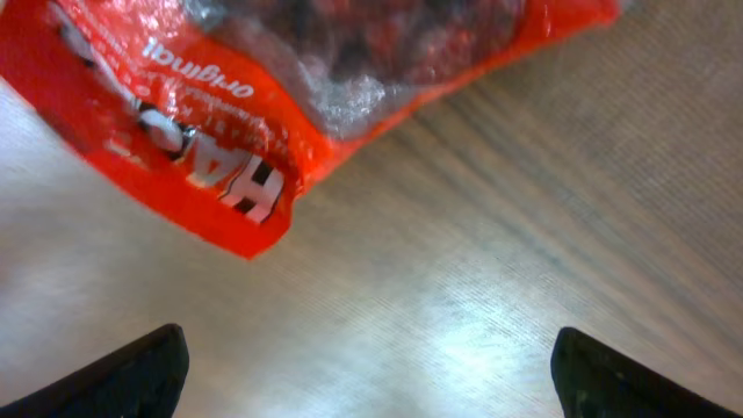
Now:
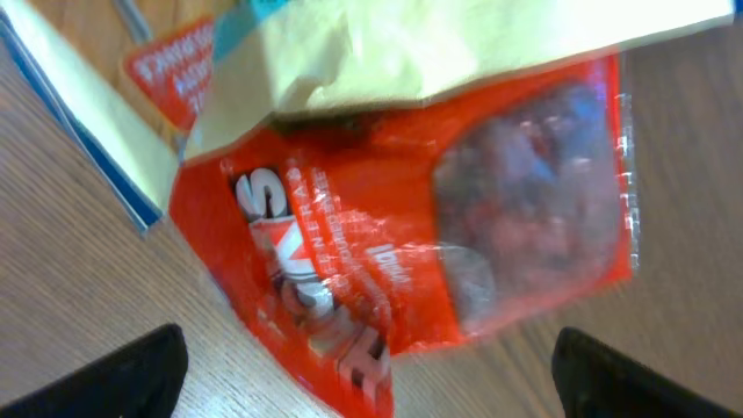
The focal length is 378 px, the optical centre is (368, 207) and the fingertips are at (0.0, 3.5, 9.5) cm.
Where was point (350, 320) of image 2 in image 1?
[220, 148]
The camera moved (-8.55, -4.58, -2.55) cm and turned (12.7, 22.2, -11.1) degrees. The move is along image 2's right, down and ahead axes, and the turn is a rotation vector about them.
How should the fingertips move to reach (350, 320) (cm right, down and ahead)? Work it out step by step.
In image 1: (220, 148)
Lens distortion: small
Corrected for the turn = (220, 148) rotated by (-12.7, -22.2, 11.1) degrees = (26, 178)
Parallax in x = 26 − 350 = -324 px
Pixels from centre = 26 − 368 = -342 px
Depth = (focal length × move right − pixels from centre × move ahead) / parallax = (378 × (-8.55) − (-342) × (-2.55)) / (-324) = (-3231.9 − 872.1) / (-324) = -4104 / (-324) = 12.7 cm
Right of the camera = (x − centre x) × depth / focal length = (350 − 368) × 12.7 / 378 = -0.6 cm
Down from the camera = (y − centre y) × depth / focal length = (320 − 207) × 12.7 / 378 = 3.8 cm
From the fingertips = (right, down, depth) − fingertips = (-0.6, 3.8, 12.7) − (0.0, 3.5, 9.5) = (-0.6, 0.3, 3.2) cm
Is that point where the fingertips would close? no
